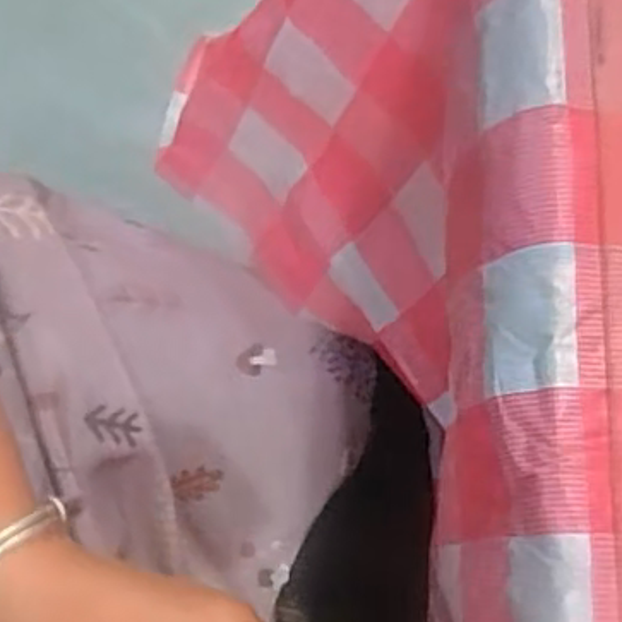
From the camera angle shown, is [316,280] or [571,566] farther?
[316,280]

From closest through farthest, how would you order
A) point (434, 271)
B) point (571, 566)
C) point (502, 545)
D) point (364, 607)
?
1. point (571, 566)
2. point (502, 545)
3. point (434, 271)
4. point (364, 607)

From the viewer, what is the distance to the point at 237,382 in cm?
45.3

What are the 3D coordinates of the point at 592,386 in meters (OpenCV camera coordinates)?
(0.070, 0.019, 0.251)

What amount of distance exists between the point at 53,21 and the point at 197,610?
0.93 meters

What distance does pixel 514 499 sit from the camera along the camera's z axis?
25.8 cm

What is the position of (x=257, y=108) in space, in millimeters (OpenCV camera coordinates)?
(-23, -86, 440)

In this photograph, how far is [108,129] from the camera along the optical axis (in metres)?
1.05

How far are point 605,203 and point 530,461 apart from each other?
0.07m

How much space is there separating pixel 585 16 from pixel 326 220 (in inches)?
6.80

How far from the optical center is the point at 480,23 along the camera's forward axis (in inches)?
11.71

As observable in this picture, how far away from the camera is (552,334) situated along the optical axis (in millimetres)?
254

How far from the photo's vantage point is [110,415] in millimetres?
425

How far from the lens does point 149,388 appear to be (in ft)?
1.47

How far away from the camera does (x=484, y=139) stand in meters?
0.29

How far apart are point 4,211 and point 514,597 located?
293mm

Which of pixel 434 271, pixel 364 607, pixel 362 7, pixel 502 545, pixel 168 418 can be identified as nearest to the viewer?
pixel 502 545

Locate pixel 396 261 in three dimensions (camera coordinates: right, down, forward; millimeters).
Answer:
(35, -20, 415)

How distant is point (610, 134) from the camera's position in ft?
0.90

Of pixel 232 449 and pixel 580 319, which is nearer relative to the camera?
pixel 580 319

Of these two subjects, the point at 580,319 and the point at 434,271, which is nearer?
the point at 580,319

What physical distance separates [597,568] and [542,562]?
1.3cm

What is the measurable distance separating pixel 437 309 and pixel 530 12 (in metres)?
0.15
